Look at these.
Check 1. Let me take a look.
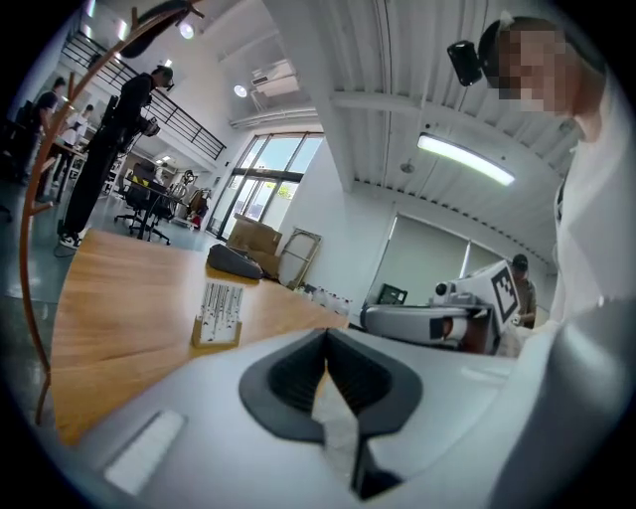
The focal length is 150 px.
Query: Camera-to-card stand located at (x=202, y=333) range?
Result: 0.8 ft.
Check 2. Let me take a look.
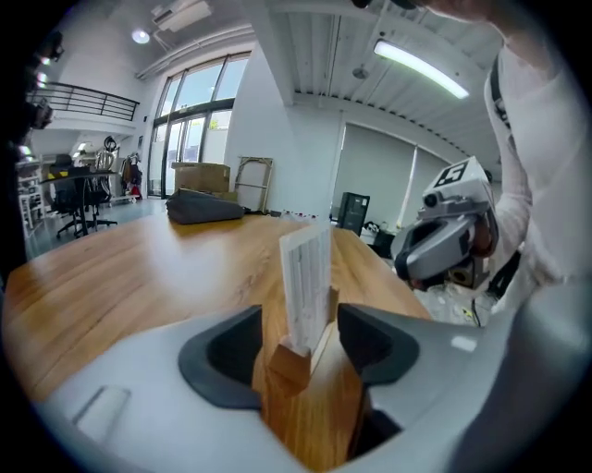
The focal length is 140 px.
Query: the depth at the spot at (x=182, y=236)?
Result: 1.2 ft.
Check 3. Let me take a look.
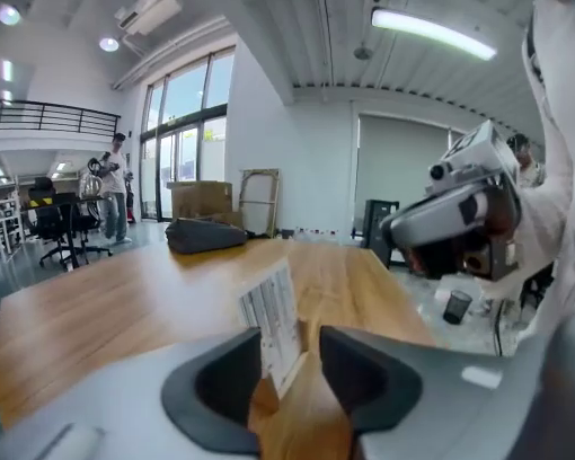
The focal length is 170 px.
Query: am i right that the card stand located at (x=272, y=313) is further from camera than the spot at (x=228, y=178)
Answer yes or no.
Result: No.
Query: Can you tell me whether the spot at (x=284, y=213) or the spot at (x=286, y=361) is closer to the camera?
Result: The spot at (x=286, y=361).
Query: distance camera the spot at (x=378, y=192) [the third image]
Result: 8.7 ft.
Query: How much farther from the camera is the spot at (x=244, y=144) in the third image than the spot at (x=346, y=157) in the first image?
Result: 2.3 ft.
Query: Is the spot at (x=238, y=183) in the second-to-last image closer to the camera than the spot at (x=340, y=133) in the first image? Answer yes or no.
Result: No.
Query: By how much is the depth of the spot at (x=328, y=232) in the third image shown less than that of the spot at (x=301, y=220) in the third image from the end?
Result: 2.0 ft.
